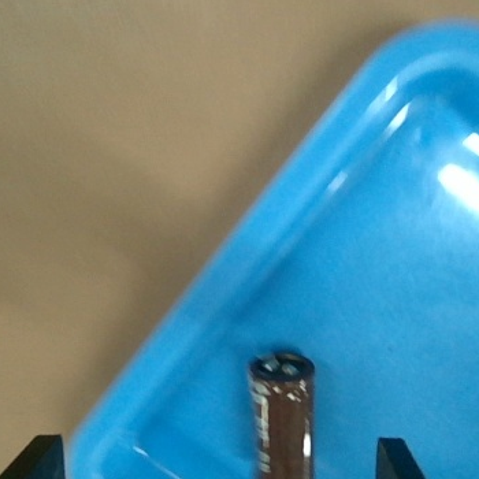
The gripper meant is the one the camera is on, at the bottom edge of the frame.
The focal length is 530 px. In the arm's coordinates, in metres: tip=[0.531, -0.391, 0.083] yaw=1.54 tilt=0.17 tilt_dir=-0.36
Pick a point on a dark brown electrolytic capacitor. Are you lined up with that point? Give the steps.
Dark brown electrolytic capacitor: at (283, 429)
Spot straight below the gripper: (241, 355)
Gap right in the image ≈ 0.020 m
Gap up in the image ≈ -0.021 m
Image right, in the arm's axes = (cos(yaw), sin(yaw)) = (cos(1.54), sin(1.54)) = (0.031, 1.000)
Image up, in the arm's axes = (-sin(yaw), cos(yaw)) = (-1.000, 0.031)
Move = gap right · image right + gap up · image up = 0.020 · (0.031, 1.000) + (-0.021) · (-1.000, 0.031) = (0.022, 0.019) m
New position = tip + move = (0.531, -0.391) + (0.022, 0.019) = (0.553, -0.372) m
Distance to move = √(0.022² + 0.019²) = 0.029 m
Lined up (within 0.02 m)? 0.029 ≥ 0.02, so no
